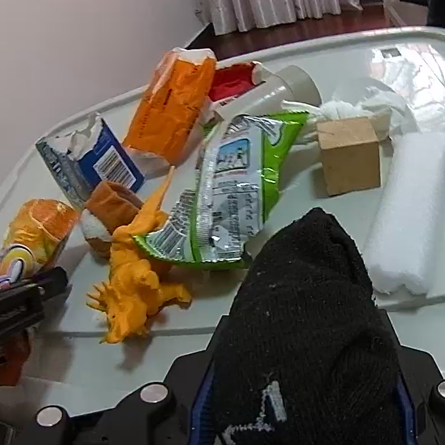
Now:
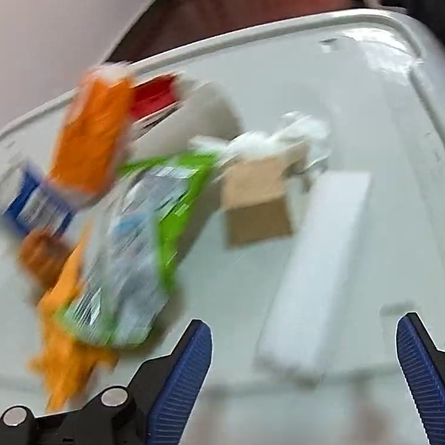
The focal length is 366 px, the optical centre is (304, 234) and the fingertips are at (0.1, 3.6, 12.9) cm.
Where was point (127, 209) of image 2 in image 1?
[228, 138]
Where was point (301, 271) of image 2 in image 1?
[399, 199]
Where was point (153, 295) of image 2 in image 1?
[254, 215]
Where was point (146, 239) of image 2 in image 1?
[254, 158]
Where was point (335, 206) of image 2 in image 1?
[421, 153]
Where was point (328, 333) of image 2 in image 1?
[429, 253]
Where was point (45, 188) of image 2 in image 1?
[119, 150]
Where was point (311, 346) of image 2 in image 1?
[416, 260]
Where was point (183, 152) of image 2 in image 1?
[274, 112]
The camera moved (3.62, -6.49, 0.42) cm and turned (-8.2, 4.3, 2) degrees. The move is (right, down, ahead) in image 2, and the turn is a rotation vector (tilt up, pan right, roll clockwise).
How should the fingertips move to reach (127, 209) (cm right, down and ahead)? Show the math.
Match in image 1: (228, 138)
Lens distortion: large, but it has little effect on this depth
With the camera's turn undone = (228, 138) rotated by (8.2, -4.3, -2) degrees = (190, 80)
Shift in y = 80 − 209 = -129 px
Pixels from centre = 80 − 234 = -154 px
Depth = (focal length × move down − pixels from centre × move ahead) / shift = (366 × (-6.49) − (-154) × 0.42) / (-129) = (-2375.34 − (-64.68)) / (-129) = -2310.66 / (-129) = 17.9 cm
Right of the camera ≈ -9.4 cm
Down from the camera ≈ -1.3 cm
From the fingertips = (right, down, depth) − fingertips = (-9.4, -1.3, 17.9) − (0.1, 3.6, 12.9) = (-9.5, -4.9, 5.0) cm
Between the fingers? no
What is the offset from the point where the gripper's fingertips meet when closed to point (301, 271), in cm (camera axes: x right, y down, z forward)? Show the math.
Match in image 1: (399, 199)
Lens distortion: small
With the camera's turn undone = (399, 199) rotated by (8.2, -4.3, -2) degrees = (370, 143)
Shift in y = 143 − 271 = -128 px
Pixels from centre = 143 − 234 = -91 px
Depth = (focal length × move down − pixels from centre × move ahead) / shift = (366 × (-6.49) − (-91) × 0.42) / (-128) = (-2375.34 − (-38.22)) / (-128) = -2337.12 / (-128) = 18.3 cm
Right of the camera = (x − centre x) × depth / focal length = (301 − 304) × 18.3 / 366 = -0.2 cm
Down from the camera = (y − centre y) × depth / focal length = (271 − 234) × 18.3 / 366 = 1.9 cm
From the fingertips = (right, down, depth) − fingertips = (-0.2, 1.9, 18.3) − (0.1, 3.6, 12.9) = (-0.3, -1.7, 5.4) cm
Between the fingers? no
